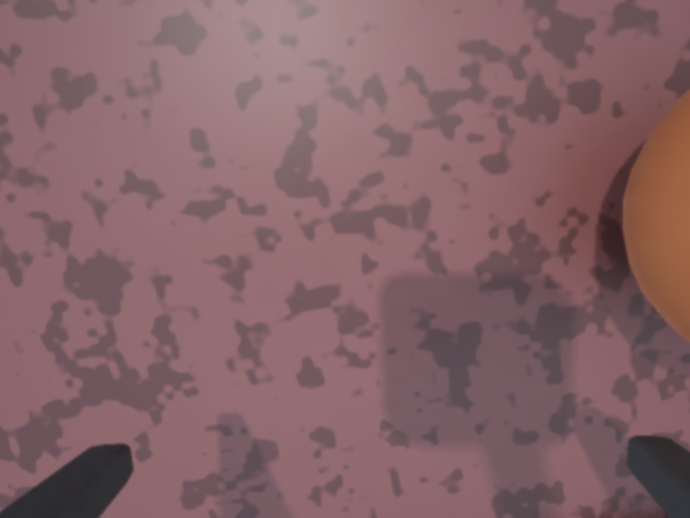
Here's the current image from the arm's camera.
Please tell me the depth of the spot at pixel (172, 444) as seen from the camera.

I'd estimate 13.0 centimetres.

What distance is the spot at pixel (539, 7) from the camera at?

Estimated at 10.4 centimetres.

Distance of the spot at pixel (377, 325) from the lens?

The spot at pixel (377, 325) sits about 12.0 centimetres away.

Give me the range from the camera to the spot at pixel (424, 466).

I'd say 12.7 centimetres.

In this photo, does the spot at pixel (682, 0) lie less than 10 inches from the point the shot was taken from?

yes

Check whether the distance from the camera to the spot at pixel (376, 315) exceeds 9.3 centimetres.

yes

